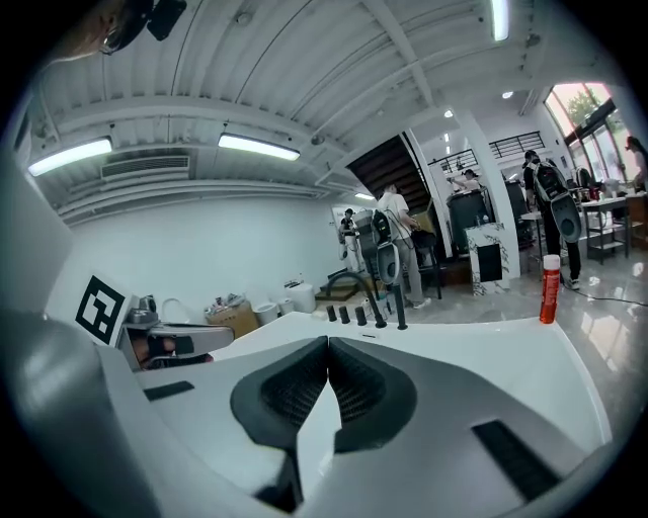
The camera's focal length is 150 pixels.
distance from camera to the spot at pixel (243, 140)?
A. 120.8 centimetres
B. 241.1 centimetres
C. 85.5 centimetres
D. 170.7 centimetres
D
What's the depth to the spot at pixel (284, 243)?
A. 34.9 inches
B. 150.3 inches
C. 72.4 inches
B
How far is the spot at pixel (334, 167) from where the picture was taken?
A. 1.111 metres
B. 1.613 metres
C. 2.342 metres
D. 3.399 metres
D
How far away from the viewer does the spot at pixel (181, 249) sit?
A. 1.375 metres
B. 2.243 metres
B
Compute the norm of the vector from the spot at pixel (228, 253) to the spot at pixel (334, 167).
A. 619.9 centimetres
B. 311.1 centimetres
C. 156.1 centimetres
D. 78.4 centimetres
B
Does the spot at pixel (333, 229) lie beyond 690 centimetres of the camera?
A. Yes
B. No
B
